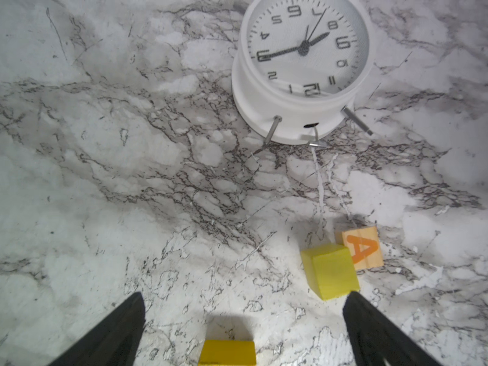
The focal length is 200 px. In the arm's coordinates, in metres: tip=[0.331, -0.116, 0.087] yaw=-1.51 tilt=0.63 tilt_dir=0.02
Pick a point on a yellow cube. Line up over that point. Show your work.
Yellow cube: pixel (329, 270)
Where the gripper would land: (238, 267)
Offset right in the picture ≈ 0.067 m
Offset up in the picture ≈ 0.003 m
Picture right, in the arm's axes = (cos(yaw), sin(yaw)) = (cos(-1.51), sin(-1.51)) = (0.061, -0.998)
Picture up, in the arm's axes = (-sin(yaw), cos(yaw)) = (0.998, 0.061)
Move = offset right × picture right + offset up × picture up = 0.067 × (0.061, -0.998) + 0.003 × (0.998, 0.061) = (0.007, -0.067) m
Goal = tip + move = (0.331, -0.116) + (0.007, -0.067) = (0.338, -0.183) m
Distance to move = √(0.007² + (-0.067)²) = 0.067 m
Lined up to begin with (within 0.02 m)? 0.067 ≥ 0.02, so no
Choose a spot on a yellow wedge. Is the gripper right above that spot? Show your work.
Yellow wedge: pixel (227, 351)
Where the gripper would land: (238, 267)
Offset right in the picture ≈ -0.009 m
Offset up in the picture ≈ -0.055 m
Picture right, in the arm's axes = (cos(yaw), sin(yaw)) = (cos(-1.51), sin(-1.51)) = (0.061, -0.998)
Picture up, in the arm's axes = (-sin(yaw), cos(yaw)) = (0.998, 0.061)
Move = offset right × picture right + offset up × picture up = -0.009 × (0.061, -0.998) + (-0.055) × (0.998, 0.061) = (-0.055, 0.006) m
Goal = tip + move = (0.331, -0.116) + (-0.055, 0.006) = (0.276, -0.110) m
Distance to move = √((-0.055)² + 0.006²) = 0.055 m
Lined up (within 0.02 m)? 0.055 ≥ 0.02, so no
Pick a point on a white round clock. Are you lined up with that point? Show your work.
White round clock: pixel (299, 69)
Where the gripper would land: (238, 267)
Offset right in the picture ≈ 0.047 m
Offset up in the picture ≈ 0.144 m
Picture right, in the arm's axes = (cos(yaw), sin(yaw)) = (cos(-1.51), sin(-1.51)) = (0.061, -0.998)
Picture up, in the arm's axes = (-sin(yaw), cos(yaw)) = (0.998, 0.061)
Move = offset right × picture right + offset up × picture up = 0.047 × (0.061, -0.998) + 0.144 × (0.998, 0.061) = (0.147, -0.038) m
Goal = tip + move = (0.331, -0.116) + (0.147, -0.038) = (0.478, -0.154) m
Distance to move = √(0.147² + (-0.038)²) = 0.152 m
Lined up (within 0.02 m)? 0.152 ≥ 0.02, so no
